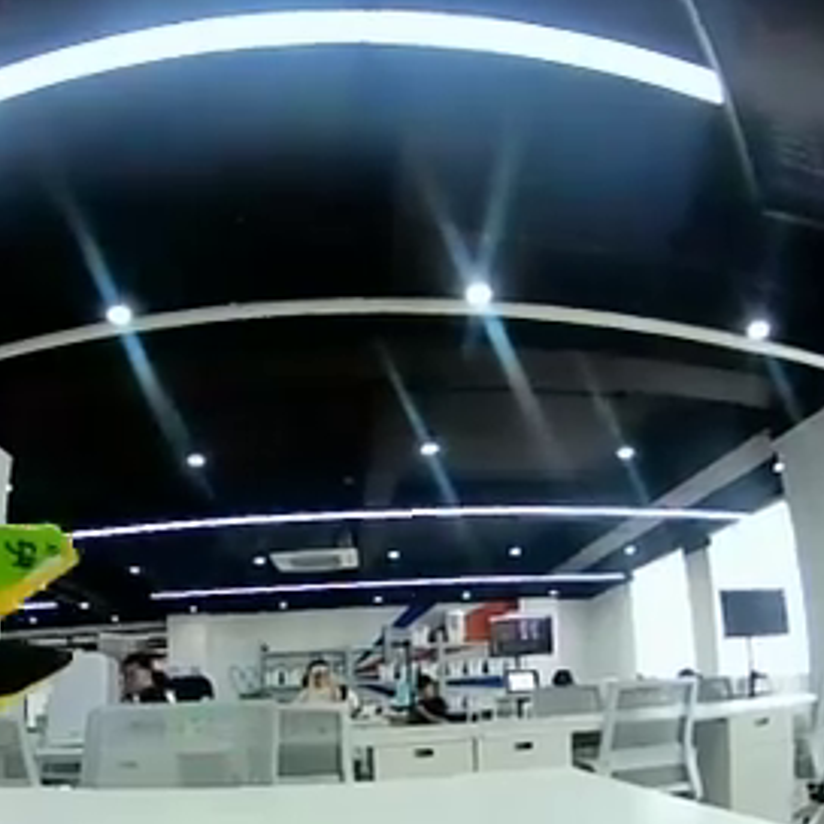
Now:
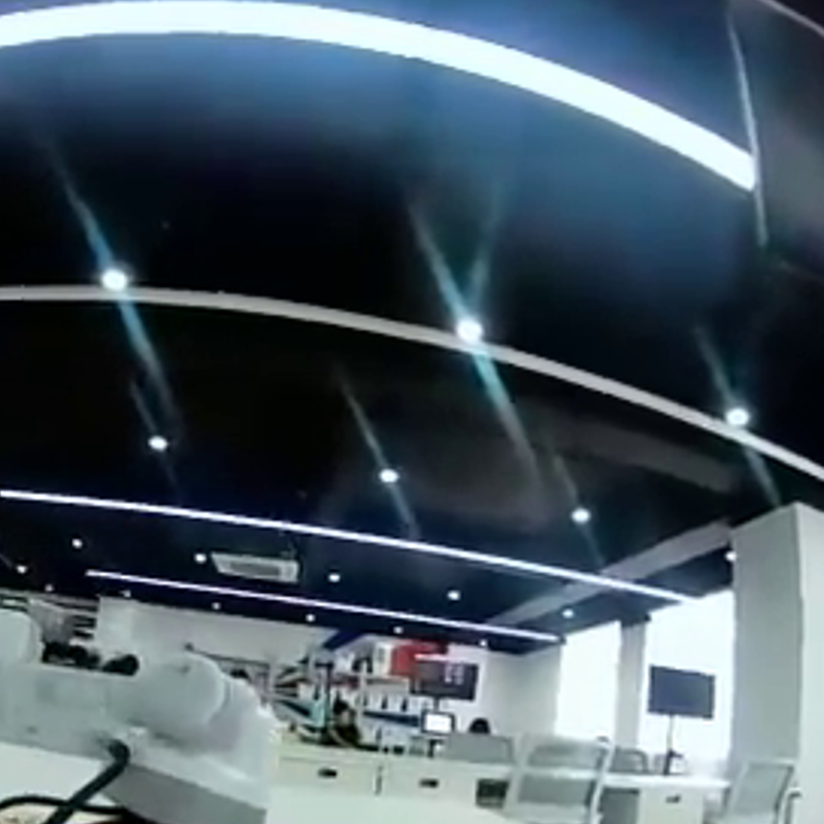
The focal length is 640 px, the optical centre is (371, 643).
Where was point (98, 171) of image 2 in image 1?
[76, 213]
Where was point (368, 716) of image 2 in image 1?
[451, 685]
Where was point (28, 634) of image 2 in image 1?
[107, 672]
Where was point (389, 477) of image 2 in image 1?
[430, 449]
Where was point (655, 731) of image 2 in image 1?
[735, 655]
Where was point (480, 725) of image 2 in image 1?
[562, 677]
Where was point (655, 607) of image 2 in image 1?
[714, 529]
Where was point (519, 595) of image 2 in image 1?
[579, 540]
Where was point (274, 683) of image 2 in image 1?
[353, 669]
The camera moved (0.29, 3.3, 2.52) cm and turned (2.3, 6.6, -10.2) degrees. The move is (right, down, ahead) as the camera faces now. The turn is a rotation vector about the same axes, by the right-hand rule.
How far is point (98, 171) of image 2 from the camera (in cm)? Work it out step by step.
Match in image 1: (76, 213)
Lens distortion: too large to triangulate
Depth ≈ 197.9 cm
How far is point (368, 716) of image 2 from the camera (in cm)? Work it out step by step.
Match in image 1: (451, 685)
Lens distortion: small
With the camera's turn undone = (451, 685) rotated by (-2.3, -6.6, 10.2) degrees = (366, 717)
Parallax in x = 366 - 368 = -2 px, too small to triangulate
Depth ≈ 547.4 cm
